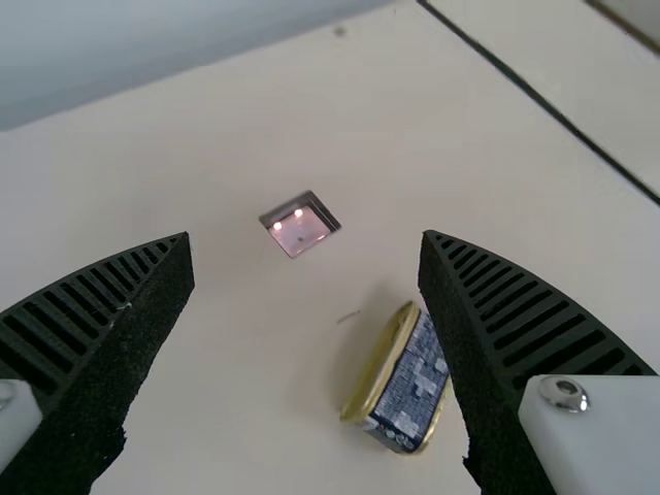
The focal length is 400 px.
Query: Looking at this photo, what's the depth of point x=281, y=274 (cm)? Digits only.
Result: 35.8
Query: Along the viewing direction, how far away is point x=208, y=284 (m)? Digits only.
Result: 0.340
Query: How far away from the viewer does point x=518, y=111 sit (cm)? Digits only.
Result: 51.8
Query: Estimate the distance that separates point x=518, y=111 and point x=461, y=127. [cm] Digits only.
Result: 9.5
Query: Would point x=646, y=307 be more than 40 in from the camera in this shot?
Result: No.
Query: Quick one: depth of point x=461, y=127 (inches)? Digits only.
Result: 19.2
